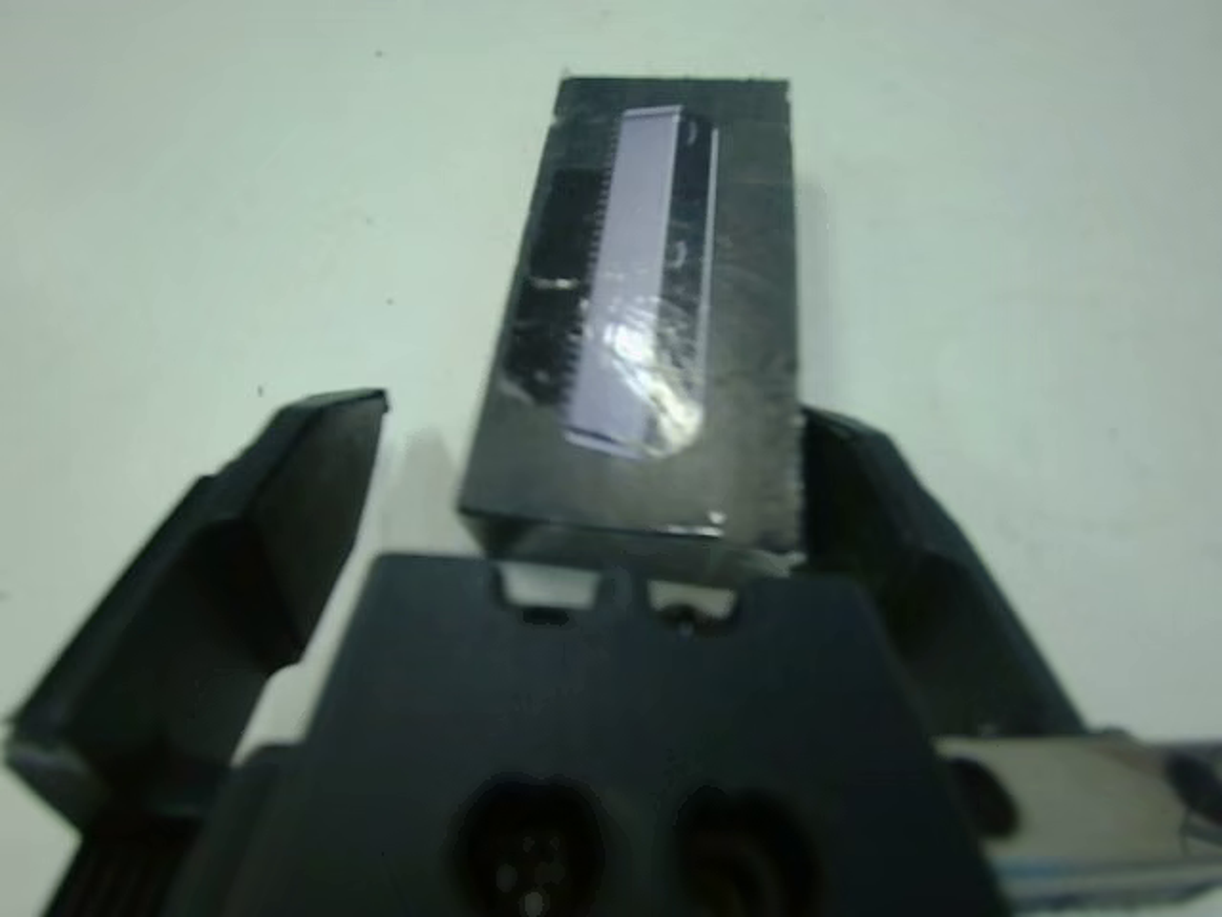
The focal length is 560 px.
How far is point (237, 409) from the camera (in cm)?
13.1
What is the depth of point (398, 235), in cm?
15.1
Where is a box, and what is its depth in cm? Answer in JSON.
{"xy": [638, 444], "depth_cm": 8.6}
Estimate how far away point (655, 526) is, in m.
0.080
